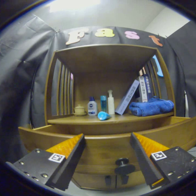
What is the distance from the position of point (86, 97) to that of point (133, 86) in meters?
0.34

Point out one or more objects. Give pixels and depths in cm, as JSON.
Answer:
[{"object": "countertop", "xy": [121, 118], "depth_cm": 29.7}, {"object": "small lidded pot", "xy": [80, 109], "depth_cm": 53.7}, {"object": "wooden drawer", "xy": [176, 133], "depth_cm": 13.3}, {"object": "folded blue towel", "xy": [151, 106], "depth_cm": 27.8}]

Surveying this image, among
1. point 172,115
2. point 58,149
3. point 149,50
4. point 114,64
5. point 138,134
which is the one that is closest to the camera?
point 58,149

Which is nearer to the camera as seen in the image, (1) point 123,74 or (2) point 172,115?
(2) point 172,115

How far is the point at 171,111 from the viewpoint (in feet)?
0.86

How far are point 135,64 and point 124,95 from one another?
256 mm

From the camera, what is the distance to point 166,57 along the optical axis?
670 mm

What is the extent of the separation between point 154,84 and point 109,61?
11.95 inches

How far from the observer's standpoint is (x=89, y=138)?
0.15 m

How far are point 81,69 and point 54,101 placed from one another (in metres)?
0.35

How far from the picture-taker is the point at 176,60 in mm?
643

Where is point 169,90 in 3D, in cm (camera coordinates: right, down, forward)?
(29.8, -4.0, 28.8)

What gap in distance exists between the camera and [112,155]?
14.1 centimetres

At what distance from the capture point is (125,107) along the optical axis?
45.2cm

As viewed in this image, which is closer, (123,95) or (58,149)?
(58,149)

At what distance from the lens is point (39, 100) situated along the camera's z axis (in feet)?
2.01

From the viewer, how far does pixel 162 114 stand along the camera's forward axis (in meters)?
0.26

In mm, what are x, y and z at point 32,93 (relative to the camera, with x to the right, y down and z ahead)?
(-560, -48, 601)
